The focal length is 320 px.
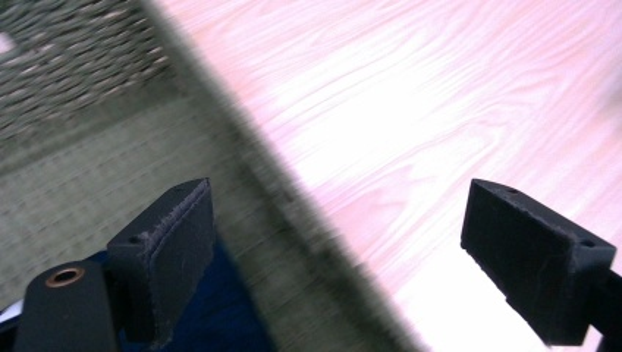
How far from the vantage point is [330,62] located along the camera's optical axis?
32.5cm

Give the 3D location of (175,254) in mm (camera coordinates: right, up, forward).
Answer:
(-32, -18, 74)

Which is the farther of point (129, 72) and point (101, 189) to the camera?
point (129, 72)

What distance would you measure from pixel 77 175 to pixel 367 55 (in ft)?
0.944

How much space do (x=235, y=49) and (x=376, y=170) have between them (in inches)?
7.47

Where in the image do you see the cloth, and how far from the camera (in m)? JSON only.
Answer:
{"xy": [211, 314], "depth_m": 0.218}

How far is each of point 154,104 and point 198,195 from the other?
0.235m

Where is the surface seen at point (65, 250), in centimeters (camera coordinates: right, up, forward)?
(-17.9, -5.4, 22.9)

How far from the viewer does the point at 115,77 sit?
0.272 metres

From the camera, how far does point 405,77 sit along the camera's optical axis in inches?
12.79

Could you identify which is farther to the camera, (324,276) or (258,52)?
(258,52)

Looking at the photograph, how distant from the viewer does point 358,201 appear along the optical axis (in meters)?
0.268

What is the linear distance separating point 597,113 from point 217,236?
39.2cm

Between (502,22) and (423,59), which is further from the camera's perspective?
(502,22)

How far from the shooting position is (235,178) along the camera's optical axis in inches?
10.26

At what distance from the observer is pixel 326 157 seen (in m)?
0.282

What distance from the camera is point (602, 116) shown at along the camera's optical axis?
12.78 inches

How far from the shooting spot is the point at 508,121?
0.313 meters
